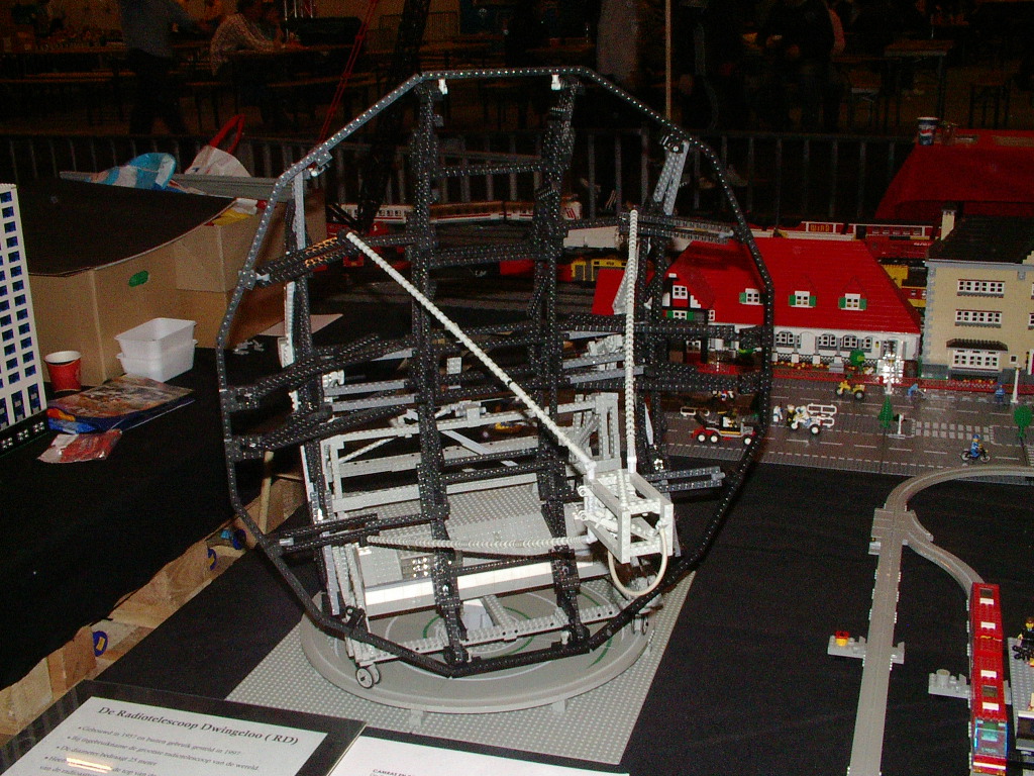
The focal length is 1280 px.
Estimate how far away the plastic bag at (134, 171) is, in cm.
346.0
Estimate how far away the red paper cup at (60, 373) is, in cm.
272.1
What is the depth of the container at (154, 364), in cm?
279.1
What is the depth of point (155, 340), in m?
2.749
